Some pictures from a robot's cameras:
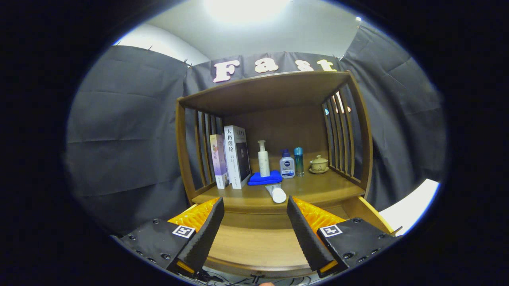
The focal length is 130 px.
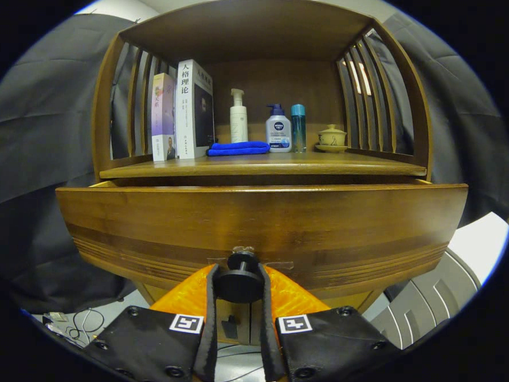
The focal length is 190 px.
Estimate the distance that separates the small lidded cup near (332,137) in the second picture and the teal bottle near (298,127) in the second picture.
Straight line: 9.1 centimetres.
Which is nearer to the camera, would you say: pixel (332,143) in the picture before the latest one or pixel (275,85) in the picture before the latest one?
Closer: pixel (275,85) in the picture before the latest one
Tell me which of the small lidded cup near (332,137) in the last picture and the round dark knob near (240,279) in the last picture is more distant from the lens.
The small lidded cup is the farther one.
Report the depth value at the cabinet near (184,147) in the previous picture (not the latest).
I'd estimate 37.2 centimetres.
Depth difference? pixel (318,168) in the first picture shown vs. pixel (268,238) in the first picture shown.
About 22.1 centimetres.
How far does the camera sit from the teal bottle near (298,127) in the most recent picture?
About 43.2 centimetres from the camera.
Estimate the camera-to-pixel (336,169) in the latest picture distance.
Looks like 20.9 centimetres.
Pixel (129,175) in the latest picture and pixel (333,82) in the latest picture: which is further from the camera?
pixel (333,82) in the latest picture
